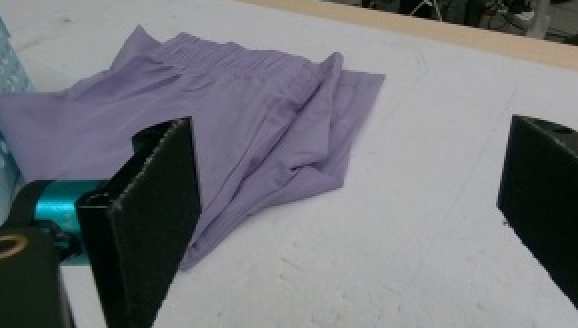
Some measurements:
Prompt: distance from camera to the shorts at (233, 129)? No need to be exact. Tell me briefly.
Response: Seen from the camera, the shorts at (233, 129) lies at a depth of 0.29 meters.

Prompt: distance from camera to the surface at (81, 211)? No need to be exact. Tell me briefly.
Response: Seen from the camera, the surface at (81, 211) lies at a depth of 0.07 meters.

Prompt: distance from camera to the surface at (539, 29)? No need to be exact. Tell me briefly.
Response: Seen from the camera, the surface at (539, 29) lies at a depth of 1.54 meters.

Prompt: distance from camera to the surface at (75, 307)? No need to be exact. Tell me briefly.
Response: Seen from the camera, the surface at (75, 307) lies at a depth of 0.23 meters.

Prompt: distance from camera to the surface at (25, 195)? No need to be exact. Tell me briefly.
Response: Seen from the camera, the surface at (25, 195) lies at a depth of 0.09 meters.

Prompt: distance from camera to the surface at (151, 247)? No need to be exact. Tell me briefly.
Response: Seen from the camera, the surface at (151, 247) lies at a depth of 0.08 meters.

